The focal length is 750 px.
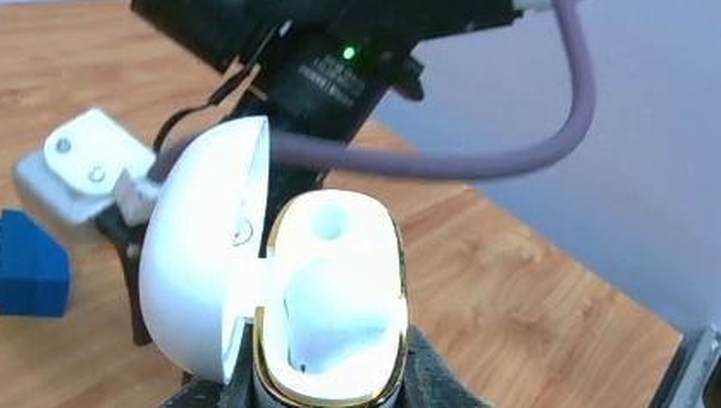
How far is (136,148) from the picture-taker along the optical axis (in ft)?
0.952

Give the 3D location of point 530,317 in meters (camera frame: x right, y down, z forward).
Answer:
(0.149, 0.101, 0.653)

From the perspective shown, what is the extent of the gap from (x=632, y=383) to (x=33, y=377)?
475 mm

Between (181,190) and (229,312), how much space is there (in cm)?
1.9

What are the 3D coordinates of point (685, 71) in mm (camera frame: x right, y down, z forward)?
(306, -124, 717)

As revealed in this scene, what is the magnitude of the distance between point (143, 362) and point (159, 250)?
376 mm

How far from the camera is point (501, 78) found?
0.812m

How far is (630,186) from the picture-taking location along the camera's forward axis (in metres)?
0.772

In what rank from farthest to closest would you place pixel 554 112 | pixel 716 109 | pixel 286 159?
pixel 554 112
pixel 716 109
pixel 286 159

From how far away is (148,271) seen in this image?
0.317 feet

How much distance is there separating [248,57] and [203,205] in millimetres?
253

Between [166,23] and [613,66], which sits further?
[613,66]

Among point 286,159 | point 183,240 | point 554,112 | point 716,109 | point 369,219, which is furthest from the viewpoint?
point 554,112

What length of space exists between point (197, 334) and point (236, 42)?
262 millimetres

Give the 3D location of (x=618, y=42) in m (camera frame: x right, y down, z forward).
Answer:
(0.250, -0.156, 0.742)

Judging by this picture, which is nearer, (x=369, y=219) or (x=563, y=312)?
(x=369, y=219)

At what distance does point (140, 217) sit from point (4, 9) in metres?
0.563

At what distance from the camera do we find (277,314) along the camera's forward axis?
0.350ft

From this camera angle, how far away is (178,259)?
9.6 centimetres

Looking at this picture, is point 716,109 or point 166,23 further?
point 716,109

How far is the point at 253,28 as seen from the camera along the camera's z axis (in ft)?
1.104

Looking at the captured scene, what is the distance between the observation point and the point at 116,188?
0.903ft

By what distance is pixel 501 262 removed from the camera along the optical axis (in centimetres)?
70.8
